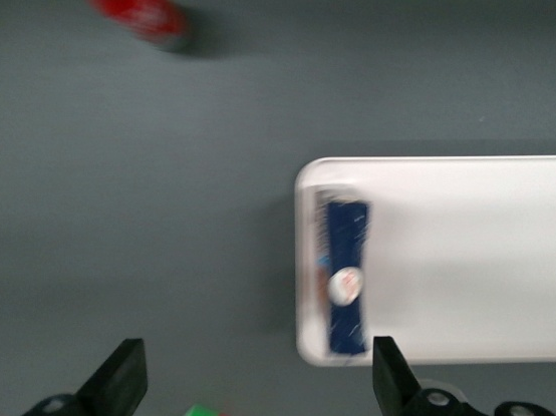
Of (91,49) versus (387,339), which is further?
(91,49)

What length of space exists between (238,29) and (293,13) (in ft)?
0.197

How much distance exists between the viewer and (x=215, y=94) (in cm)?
42.5

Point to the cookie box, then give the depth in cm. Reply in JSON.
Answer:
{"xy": [344, 276], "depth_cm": 39.5}

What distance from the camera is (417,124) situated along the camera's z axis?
42.7 centimetres

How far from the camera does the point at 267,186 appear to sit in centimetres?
44.3

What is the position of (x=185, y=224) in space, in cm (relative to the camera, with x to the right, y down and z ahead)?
(-10.8, 1.9, 45.7)

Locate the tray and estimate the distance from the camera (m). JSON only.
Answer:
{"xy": [483, 260], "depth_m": 0.456}

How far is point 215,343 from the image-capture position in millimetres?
489

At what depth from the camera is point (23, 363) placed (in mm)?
503

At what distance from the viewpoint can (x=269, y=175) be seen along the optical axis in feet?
1.446

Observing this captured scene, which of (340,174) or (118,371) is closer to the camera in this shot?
(118,371)

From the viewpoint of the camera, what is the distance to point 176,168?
443mm

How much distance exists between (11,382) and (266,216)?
0.405m

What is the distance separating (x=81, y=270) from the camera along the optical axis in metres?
0.473

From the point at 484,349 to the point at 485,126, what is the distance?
27.5cm

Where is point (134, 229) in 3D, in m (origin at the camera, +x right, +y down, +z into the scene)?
(-0.168, 0.025, 0.460)

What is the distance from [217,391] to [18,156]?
0.373m
